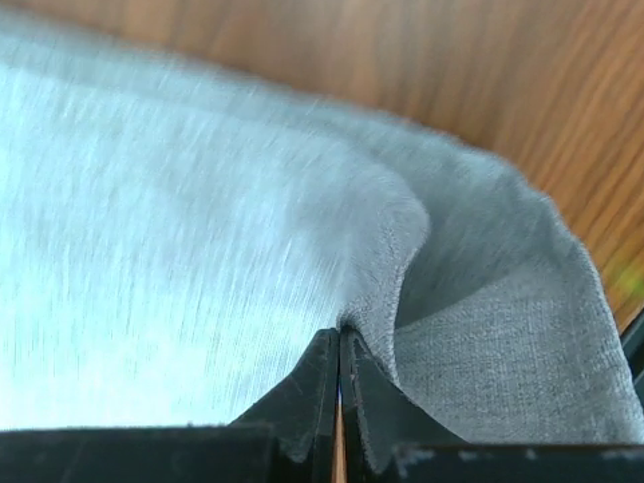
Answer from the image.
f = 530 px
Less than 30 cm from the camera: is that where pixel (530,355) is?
Yep
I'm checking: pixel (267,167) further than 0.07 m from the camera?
Yep
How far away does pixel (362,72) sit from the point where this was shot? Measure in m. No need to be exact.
Around 0.15 m
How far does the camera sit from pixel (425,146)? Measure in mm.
Around 160 mm
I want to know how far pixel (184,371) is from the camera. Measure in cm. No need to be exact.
Around 19 cm
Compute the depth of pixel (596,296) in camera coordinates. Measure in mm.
Around 150 mm
